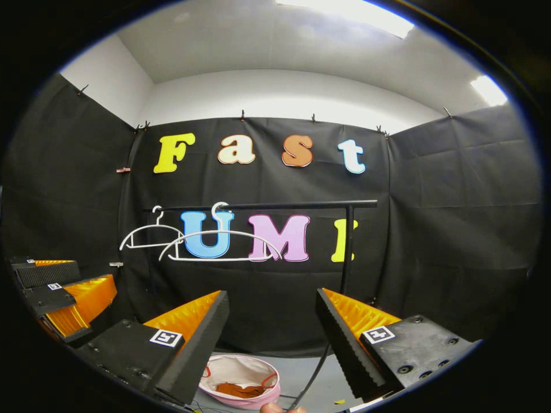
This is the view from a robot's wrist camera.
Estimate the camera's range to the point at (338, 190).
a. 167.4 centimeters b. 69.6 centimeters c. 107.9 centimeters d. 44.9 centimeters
c
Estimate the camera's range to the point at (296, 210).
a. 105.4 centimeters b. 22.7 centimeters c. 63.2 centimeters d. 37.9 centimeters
a
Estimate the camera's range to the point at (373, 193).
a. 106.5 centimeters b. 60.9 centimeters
a
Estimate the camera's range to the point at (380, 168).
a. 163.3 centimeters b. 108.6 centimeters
b
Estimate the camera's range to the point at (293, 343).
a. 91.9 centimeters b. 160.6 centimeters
a
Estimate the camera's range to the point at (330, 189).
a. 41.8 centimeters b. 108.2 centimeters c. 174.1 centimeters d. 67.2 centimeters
b
